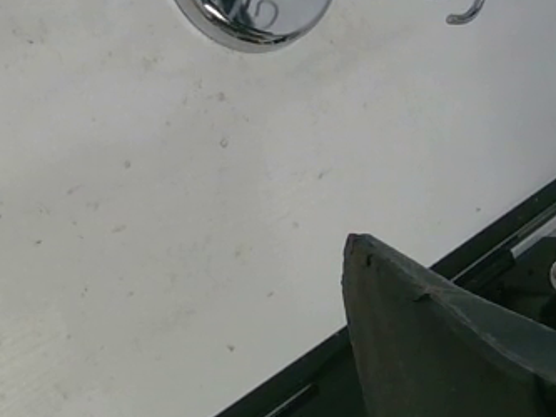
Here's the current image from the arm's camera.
Estimate the true distance between the spot at (449, 347) and the spot at (60, 197).
A) 19.3 centimetres B) 40.7 centimetres
B

Estimate the real-world distance between the spot at (256, 361) and the spot at (202, 142).
A) 8.0 centimetres B) 35.7 centimetres C) 16.9 centimetres
C

How far away from the viewer does the spot at (546, 9) sit?
A) 34.5 centimetres B) 73.3 centimetres C) 155.9 centimetres
B

Can you tell how far the spot at (202, 142) is from the camera?
A) 28.6 centimetres B) 179.5 centimetres C) 97.3 centimetres D) 52.8 centimetres
D

Please give distance of the spot at (177, 120) from the spot at (546, 9).
A) 41.6 centimetres B) 82.4 centimetres
A

How far from the camera would you say the spot at (256, 361) is?
A) 55.3 centimetres B) 96.8 centimetres C) 169.3 centimetres
A

